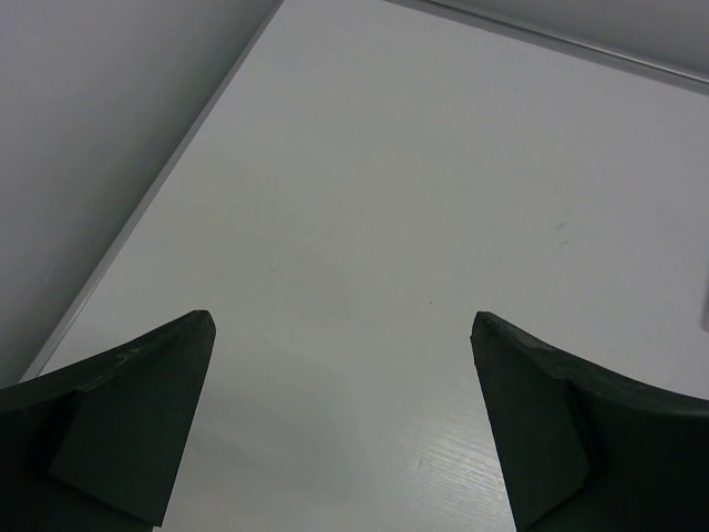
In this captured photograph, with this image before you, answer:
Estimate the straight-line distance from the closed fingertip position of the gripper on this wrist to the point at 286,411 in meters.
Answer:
0.192

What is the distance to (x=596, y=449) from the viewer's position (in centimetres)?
7.2

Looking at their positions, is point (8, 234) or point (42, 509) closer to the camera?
point (42, 509)

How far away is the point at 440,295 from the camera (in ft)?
1.160

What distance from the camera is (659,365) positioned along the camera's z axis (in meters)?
0.338

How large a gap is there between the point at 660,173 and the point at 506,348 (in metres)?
0.402

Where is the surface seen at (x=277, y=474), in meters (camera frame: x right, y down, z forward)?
(-0.056, 0.141, 0.298)

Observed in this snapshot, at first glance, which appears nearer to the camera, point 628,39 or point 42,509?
point 42,509

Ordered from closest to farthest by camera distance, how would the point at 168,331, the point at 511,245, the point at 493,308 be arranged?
the point at 168,331
the point at 493,308
the point at 511,245

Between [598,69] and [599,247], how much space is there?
21.9cm

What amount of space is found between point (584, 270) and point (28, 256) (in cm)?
50.0

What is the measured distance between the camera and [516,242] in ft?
1.231

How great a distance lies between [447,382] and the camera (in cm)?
32.7

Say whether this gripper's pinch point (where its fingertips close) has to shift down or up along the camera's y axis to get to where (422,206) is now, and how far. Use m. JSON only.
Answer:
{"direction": "up", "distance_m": 0.074}

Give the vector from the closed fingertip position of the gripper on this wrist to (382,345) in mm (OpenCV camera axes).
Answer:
(25, 41, 187)

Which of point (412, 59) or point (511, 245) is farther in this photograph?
point (412, 59)

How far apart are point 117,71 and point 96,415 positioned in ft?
1.453

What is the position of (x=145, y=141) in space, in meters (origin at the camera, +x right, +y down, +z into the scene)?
(-0.241, -0.148, 0.488)

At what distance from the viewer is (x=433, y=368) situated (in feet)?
1.084

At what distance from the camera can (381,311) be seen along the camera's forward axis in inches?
13.64

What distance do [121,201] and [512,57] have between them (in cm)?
45.6

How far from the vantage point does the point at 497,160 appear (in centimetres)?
40.8

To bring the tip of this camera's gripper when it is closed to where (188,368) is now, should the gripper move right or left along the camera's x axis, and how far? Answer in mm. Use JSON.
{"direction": "left", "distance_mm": 45}

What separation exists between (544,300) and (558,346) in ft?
0.126

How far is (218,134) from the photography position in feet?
1.341

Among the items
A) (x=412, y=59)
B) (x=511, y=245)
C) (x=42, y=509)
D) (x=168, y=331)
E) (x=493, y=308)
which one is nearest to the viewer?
(x=42, y=509)

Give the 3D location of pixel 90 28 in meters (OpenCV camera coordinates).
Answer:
(-0.234, -0.213, 0.375)
